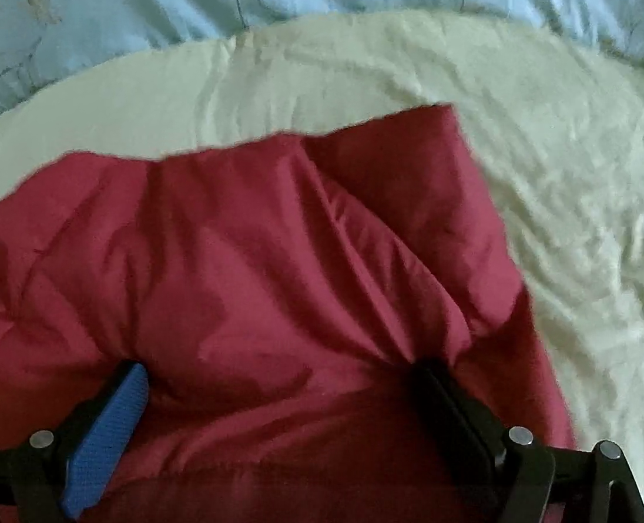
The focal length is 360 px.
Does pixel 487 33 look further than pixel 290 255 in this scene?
Yes

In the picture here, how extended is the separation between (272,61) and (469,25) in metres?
0.221

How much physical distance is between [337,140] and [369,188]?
2.1cm

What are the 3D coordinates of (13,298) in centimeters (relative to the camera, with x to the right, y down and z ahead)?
(-11.5, 1.4, 9.8)

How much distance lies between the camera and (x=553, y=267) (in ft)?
0.588

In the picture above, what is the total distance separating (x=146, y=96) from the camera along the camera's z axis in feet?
0.973

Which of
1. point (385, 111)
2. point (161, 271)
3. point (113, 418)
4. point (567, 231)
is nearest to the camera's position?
point (113, 418)

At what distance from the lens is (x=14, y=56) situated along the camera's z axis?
0.892ft

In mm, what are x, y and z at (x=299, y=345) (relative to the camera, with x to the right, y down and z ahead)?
(-6, 24, 100)

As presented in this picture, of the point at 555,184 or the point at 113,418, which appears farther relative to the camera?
the point at 555,184

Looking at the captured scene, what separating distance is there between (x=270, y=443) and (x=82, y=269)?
8.2 cm

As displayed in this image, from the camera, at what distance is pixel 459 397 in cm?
8.6

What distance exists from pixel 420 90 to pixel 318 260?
227 mm

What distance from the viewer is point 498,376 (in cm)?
10.2

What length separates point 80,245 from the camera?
103 mm

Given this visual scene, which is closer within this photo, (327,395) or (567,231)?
(327,395)

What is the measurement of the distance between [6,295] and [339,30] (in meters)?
0.350

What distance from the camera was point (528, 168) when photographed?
217mm

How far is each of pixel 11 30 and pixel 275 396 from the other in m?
0.499

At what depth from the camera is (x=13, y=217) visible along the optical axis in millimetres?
104

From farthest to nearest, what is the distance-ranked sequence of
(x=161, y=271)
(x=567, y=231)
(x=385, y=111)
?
(x=385, y=111) → (x=567, y=231) → (x=161, y=271)

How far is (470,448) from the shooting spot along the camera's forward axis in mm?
72

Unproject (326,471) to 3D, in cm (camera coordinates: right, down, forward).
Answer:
(0.3, 5.8, 8.9)
